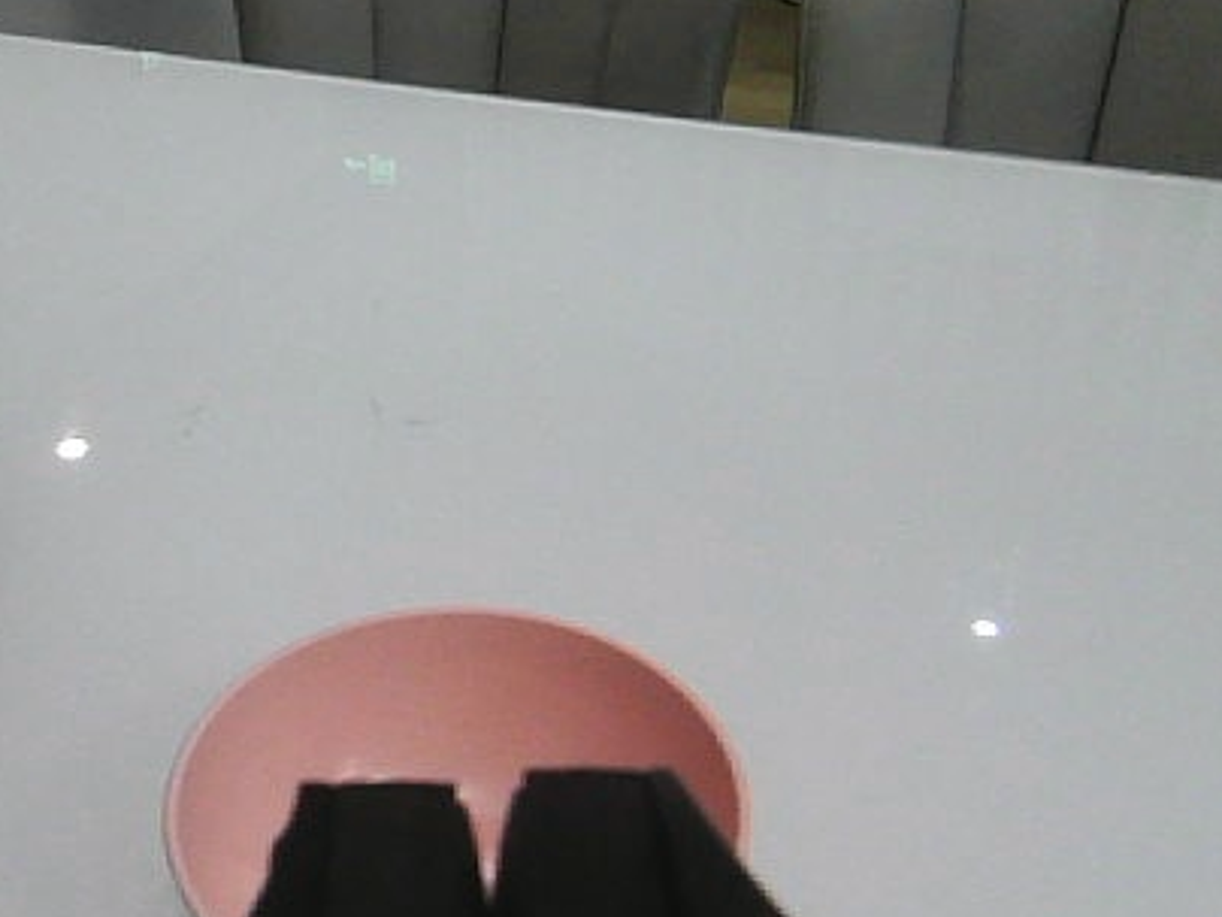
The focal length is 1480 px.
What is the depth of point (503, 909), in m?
0.098
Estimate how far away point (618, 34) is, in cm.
132.0
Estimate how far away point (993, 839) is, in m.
0.412
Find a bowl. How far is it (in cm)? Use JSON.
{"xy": [467, 697], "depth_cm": 41.0}
